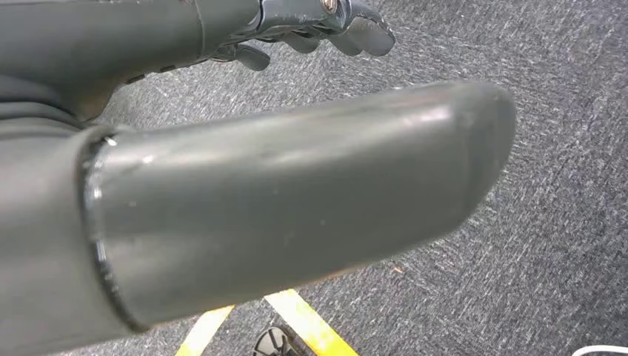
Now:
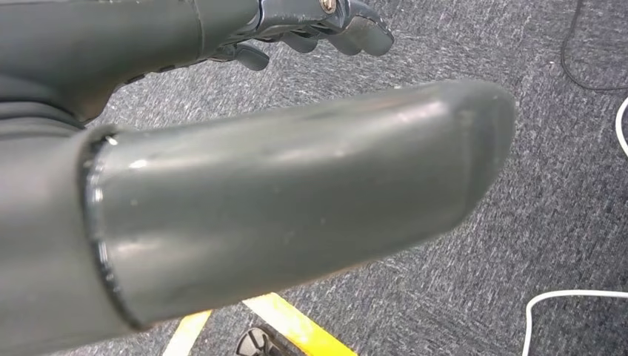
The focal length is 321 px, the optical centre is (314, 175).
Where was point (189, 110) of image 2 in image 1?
[234, 103]
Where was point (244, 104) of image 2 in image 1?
[287, 102]
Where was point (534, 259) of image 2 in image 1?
[586, 303]
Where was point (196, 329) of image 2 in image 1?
[220, 319]
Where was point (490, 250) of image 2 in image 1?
[534, 285]
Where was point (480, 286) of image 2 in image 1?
[518, 323]
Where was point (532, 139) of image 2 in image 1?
[598, 168]
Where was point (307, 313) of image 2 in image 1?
[329, 321]
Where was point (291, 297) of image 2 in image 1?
[314, 302]
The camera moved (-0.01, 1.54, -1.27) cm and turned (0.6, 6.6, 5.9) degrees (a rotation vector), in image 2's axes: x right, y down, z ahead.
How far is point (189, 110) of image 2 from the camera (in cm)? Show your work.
Match in image 1: (234, 103)
Lens distortion: small
Without the rotation = (234, 103) rotated by (-0.6, -6.6, -5.9) degrees = (186, 115)
Shift in y = 115 − 110 = 5 px, too small to triangulate
Depth by eye ≈ 85.7 cm
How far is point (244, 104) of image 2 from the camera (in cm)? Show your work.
Match in image 1: (287, 102)
Lens distortion: small
Without the rotation = (287, 102) rotated by (-0.6, -6.6, -5.9) degrees = (242, 109)
Shift in y = 109 − 104 = 5 px, too small to triangulate
Depth by eye ≈ 79.4 cm
